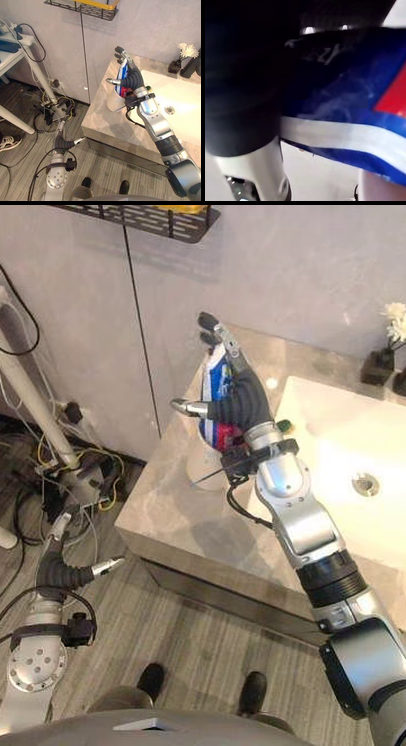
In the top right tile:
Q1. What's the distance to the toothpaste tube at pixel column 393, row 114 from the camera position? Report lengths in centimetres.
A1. That's 6.6 cm.

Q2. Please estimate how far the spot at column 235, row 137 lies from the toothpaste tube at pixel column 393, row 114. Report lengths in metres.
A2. Estimated: 0.067 m.

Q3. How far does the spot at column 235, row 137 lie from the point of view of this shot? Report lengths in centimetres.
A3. Approximately 6.9 cm.

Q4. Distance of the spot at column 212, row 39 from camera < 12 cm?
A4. Yes.

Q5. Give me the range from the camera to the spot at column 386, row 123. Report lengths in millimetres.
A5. 66 mm, roughly.

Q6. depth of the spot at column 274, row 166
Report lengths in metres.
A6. Maybe 0.086 m.

